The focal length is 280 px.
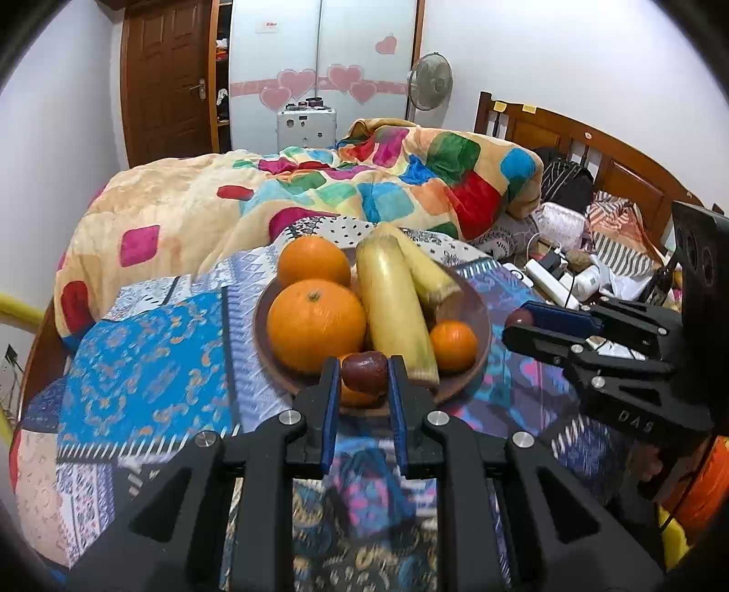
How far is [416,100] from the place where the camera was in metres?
1.423

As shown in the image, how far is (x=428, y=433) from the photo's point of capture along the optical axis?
75mm

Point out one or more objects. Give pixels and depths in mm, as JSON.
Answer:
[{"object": "small dark red fruit", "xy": [364, 372], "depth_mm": 115}, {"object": "bright quilt", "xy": [387, 182], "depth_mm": 623}, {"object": "table", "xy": [145, 346], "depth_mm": 198}, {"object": "brown plate", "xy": [478, 314], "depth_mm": 226}]

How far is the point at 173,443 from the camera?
13.9 centimetres

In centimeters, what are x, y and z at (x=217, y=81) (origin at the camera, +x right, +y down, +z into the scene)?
(-99.0, -142.3, 127.2)

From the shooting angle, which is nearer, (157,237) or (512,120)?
(157,237)

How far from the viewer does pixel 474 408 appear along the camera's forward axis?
0.177 metres

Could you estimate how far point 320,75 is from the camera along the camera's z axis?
150.4cm

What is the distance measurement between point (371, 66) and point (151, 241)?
6.657 ft

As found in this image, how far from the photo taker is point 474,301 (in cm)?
24.0

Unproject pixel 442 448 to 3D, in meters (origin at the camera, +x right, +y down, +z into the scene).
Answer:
(0.022, 0.044, 0.069)

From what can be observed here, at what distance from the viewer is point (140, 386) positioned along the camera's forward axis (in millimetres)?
167

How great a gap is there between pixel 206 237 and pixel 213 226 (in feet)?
0.093

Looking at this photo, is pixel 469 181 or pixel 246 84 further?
pixel 246 84

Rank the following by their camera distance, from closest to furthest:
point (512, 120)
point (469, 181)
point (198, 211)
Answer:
point (198, 211) → point (469, 181) → point (512, 120)

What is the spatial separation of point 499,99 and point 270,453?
1826 mm

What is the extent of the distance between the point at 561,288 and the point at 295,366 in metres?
0.649

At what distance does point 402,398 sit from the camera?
0.091 m
